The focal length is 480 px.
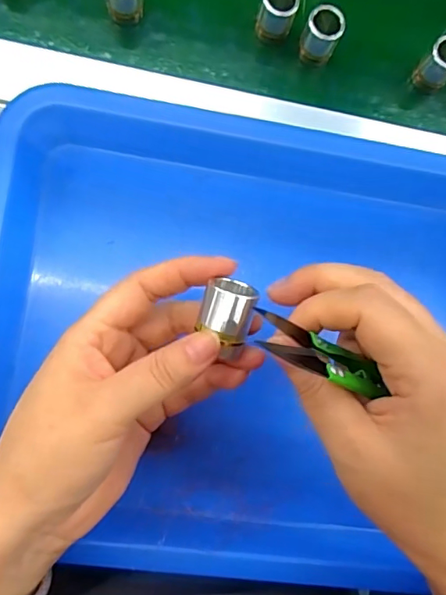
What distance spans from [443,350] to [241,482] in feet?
0.540

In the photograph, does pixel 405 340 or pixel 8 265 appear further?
pixel 8 265

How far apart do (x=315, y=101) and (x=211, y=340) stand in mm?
227

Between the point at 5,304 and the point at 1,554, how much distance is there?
0.443ft

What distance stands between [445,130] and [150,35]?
0.212 meters

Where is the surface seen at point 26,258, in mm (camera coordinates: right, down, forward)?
(-116, -23, 287)

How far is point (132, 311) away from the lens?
0.212 m

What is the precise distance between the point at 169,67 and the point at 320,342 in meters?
0.227

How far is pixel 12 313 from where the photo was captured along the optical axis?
0.914ft

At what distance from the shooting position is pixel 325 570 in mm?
274

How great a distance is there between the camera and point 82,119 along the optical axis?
293mm

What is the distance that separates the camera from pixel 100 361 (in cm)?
20.5

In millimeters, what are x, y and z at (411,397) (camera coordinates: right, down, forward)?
(67, 35, 169)

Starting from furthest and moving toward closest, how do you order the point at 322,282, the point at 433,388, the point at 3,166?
the point at 3,166
the point at 322,282
the point at 433,388

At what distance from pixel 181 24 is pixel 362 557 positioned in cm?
35.2

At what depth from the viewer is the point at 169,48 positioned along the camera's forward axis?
0.324 metres

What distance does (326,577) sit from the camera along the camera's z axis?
0.275 metres

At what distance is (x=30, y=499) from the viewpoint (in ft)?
0.594

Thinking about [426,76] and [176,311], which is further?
[426,76]

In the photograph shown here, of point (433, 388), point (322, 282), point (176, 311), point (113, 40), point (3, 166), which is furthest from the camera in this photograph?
point (113, 40)

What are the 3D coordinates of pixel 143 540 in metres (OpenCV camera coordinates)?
(-0.044, 0.134, 0.261)

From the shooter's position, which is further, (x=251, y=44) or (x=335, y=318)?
(x=251, y=44)

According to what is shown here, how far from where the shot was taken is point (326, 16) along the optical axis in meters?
0.306
